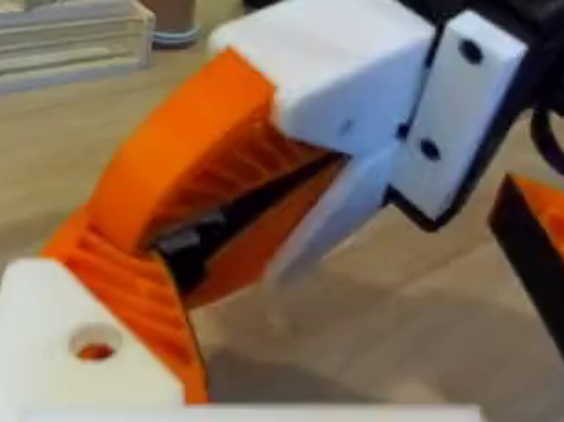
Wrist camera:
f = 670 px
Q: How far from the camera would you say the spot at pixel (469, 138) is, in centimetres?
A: 19.2
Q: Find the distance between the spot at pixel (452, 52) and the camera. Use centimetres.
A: 17.8
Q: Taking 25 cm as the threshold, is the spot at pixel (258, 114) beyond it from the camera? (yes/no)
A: No
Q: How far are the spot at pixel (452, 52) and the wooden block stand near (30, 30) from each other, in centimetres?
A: 41.9
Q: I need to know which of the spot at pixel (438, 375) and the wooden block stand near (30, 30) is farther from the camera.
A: wooden block stand near (30, 30)
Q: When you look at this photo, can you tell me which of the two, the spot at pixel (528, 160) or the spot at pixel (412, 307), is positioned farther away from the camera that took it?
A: spot at pixel (528, 160)
